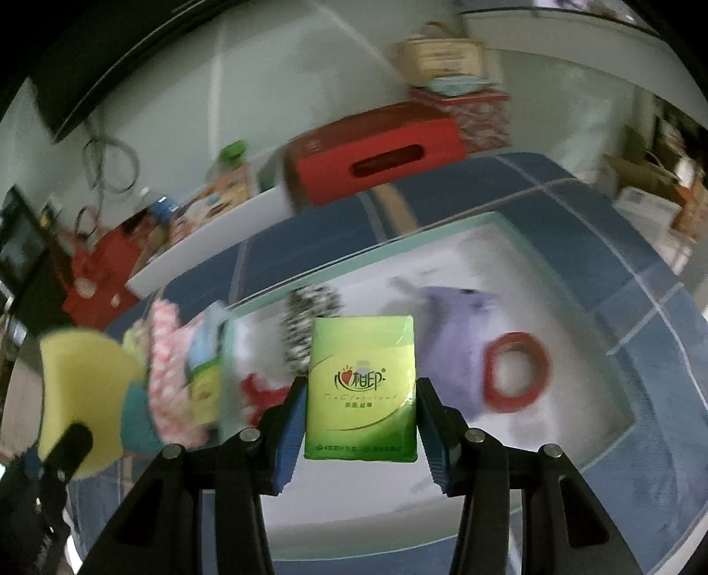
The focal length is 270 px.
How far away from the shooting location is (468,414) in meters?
0.167

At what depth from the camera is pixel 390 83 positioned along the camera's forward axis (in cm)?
52.7

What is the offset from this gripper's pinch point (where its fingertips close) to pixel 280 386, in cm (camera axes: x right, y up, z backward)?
(-7.0, -3.0, -10.0)

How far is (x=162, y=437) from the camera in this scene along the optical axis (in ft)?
0.619

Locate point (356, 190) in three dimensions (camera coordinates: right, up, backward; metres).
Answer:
(-0.004, 0.226, -0.474)

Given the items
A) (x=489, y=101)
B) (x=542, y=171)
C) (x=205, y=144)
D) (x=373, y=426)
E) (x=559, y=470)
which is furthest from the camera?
(x=205, y=144)

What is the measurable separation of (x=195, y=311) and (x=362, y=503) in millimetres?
327

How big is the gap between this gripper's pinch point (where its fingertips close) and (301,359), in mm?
85

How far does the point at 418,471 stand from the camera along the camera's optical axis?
6.33 inches

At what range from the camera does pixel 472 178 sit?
33.3 centimetres

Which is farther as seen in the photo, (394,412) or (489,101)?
(489,101)

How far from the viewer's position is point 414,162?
459mm

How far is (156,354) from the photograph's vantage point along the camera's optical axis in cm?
20.9

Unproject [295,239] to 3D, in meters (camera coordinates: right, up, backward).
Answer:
(-0.087, 0.100, -0.361)

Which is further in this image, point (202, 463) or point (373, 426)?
point (373, 426)

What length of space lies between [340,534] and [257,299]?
223mm

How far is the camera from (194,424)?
0.680ft

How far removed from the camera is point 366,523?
0.486 feet

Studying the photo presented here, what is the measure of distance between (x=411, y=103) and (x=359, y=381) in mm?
726

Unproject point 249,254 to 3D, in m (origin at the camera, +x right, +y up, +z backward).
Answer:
(-0.163, 0.086, -0.377)

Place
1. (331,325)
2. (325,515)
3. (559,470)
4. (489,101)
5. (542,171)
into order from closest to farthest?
(559,470) < (331,325) < (325,515) < (542,171) < (489,101)

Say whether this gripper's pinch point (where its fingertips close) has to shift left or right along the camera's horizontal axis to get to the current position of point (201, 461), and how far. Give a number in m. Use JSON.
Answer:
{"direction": "left", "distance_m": 0.050}

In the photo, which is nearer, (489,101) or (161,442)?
(161,442)

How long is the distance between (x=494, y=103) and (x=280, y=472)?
0.726m

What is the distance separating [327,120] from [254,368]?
65.0cm

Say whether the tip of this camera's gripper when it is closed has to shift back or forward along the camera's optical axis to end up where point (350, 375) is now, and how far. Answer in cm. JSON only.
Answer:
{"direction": "back", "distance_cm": 2.0}
